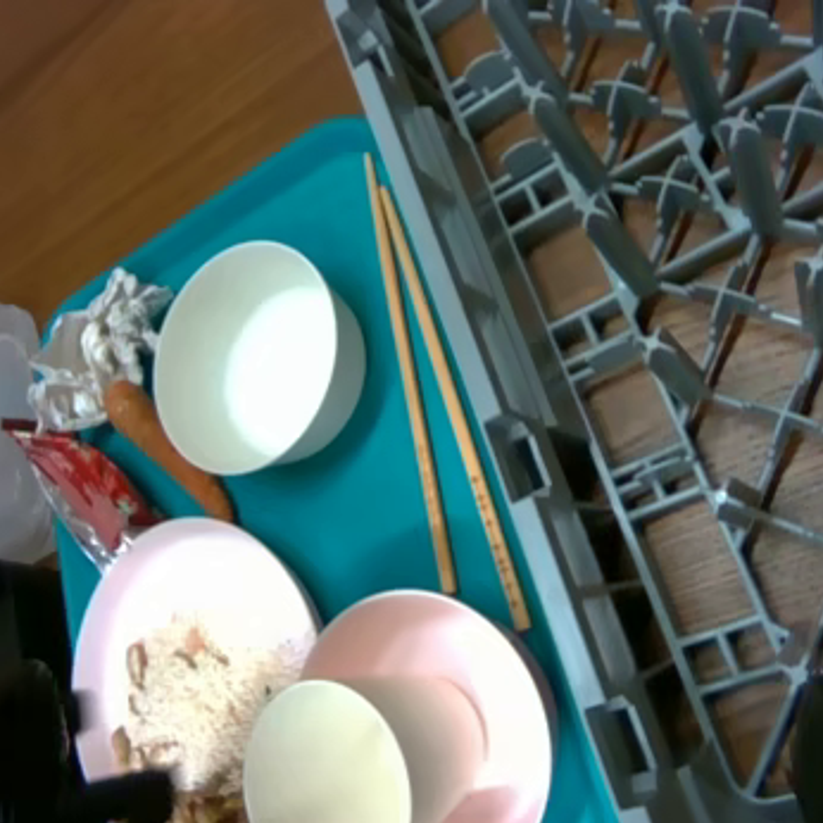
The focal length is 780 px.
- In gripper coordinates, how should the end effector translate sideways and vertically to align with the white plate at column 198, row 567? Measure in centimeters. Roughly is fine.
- Move 13cm left and 18cm down.
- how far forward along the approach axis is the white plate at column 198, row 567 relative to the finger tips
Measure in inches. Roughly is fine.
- About 11in.
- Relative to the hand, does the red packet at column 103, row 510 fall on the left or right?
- Looks like left.
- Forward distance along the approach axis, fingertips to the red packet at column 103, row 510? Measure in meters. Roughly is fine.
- About 0.31m, forward only.
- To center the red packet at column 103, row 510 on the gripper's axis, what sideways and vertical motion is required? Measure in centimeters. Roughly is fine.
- Move 19cm left and 16cm down.
